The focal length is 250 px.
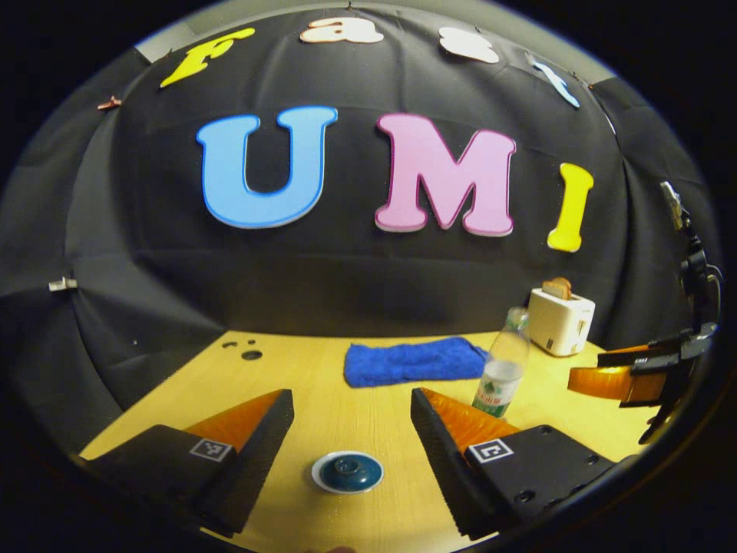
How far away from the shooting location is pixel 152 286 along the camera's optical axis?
0.494 meters

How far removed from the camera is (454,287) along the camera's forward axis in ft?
1.919

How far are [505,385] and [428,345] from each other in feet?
1.005

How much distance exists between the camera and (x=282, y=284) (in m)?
0.558

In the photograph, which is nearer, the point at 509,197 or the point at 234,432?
the point at 234,432

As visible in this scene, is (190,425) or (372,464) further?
(190,425)

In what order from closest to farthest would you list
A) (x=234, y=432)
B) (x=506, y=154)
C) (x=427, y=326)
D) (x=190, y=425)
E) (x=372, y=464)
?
(x=234, y=432)
(x=372, y=464)
(x=190, y=425)
(x=506, y=154)
(x=427, y=326)

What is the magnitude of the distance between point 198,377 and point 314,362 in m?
0.267

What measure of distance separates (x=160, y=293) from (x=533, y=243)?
1.030 metres

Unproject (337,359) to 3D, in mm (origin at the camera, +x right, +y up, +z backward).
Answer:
(-68, -213, -526)

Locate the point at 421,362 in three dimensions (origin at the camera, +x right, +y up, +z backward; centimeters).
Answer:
(11.4, -20.5, -48.1)

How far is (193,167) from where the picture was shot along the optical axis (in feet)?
1.344

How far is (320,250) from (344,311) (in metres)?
0.182

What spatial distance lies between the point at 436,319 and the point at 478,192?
1.219 ft

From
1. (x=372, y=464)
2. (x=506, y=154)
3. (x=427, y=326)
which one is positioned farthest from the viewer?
(x=427, y=326)

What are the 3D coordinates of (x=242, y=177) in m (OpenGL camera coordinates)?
(-0.263, 0.244, -0.438)

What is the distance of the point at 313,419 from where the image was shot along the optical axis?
32.0 cm

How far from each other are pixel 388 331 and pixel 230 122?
703 mm

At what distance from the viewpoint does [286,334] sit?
62.6 centimetres

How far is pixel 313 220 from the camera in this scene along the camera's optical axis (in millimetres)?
499

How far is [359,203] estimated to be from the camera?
1.612 ft

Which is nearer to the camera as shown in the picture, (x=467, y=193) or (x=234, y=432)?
(x=234, y=432)

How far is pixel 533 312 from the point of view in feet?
1.876
